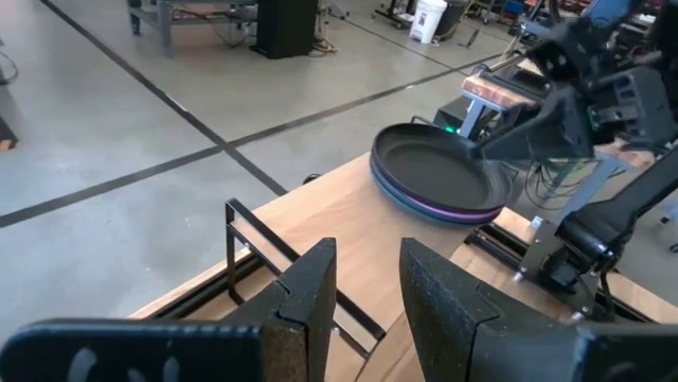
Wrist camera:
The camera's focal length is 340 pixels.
What's the forward offset of the black plate seen at [425, 163] from the fingertips along the tool axis? Answer in a sentence.

I'd say 41.2 cm.

to reach the black plate seen at [425, 163] do the jaws go right? Write 1 for yes and 0 for no.

1

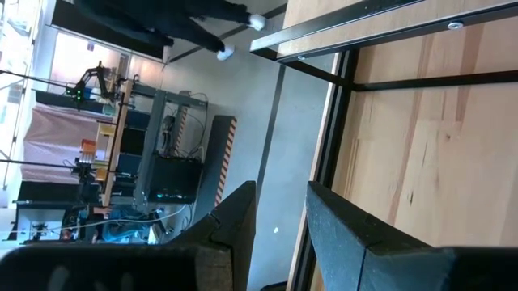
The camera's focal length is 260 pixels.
What's the forward offset of the black metal frame rail seen at [497, 77] from the fingertips along the tool axis? Answer in a sentence.

I'd say 15.3 cm.

to reach the black metal frame rail seen at [497, 77] do the jaws go right? Write 1 for yes and 0 for no.

1

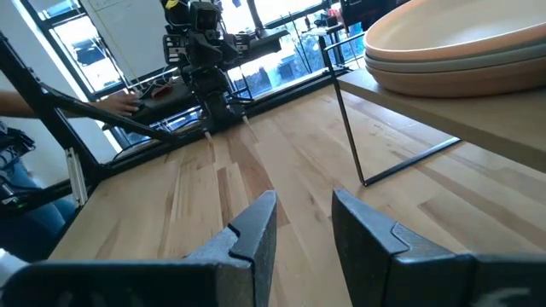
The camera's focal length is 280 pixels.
What's the forward offset of the beige plate seen at [513, 77] from the fingertips along the tool axis? Answer in a sentence.

I'd say 6.6 cm.

to reach the beige plate seen at [513, 77] do the jaws go right? Write 1 for yes and 0 for no.

1

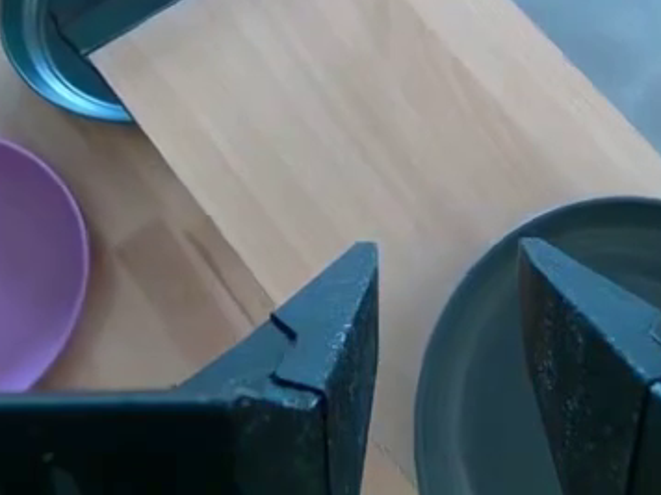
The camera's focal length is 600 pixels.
What's the forward offset of the black plate seen at [650, 243] from the fingertips along the tool axis? Answer in a sentence.

I'd say 13.1 cm.

to reach the black frame rail seen at [80, 8] do the jaws go right? Write 1 for yes and 0 for no.

0

